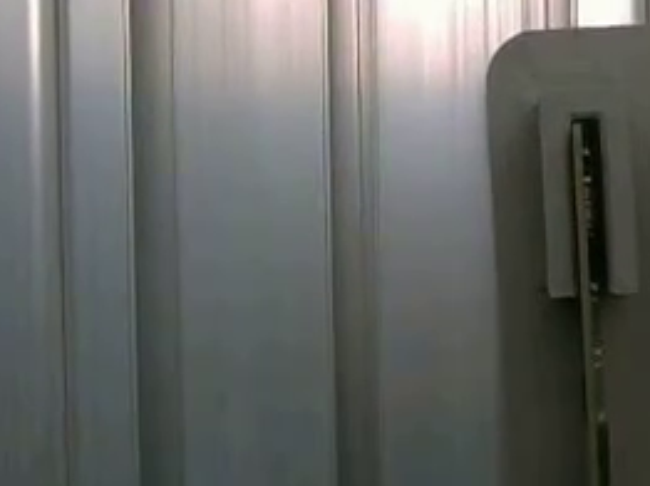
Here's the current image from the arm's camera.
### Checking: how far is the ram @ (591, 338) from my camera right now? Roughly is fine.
0.16 metres

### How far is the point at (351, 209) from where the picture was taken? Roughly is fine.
0.20 metres

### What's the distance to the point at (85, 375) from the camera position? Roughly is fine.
0.21 metres

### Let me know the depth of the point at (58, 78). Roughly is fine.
0.21 metres

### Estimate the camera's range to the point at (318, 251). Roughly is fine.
0.20 metres

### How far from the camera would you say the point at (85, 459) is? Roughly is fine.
0.21 metres

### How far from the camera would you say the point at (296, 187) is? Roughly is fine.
0.20 metres

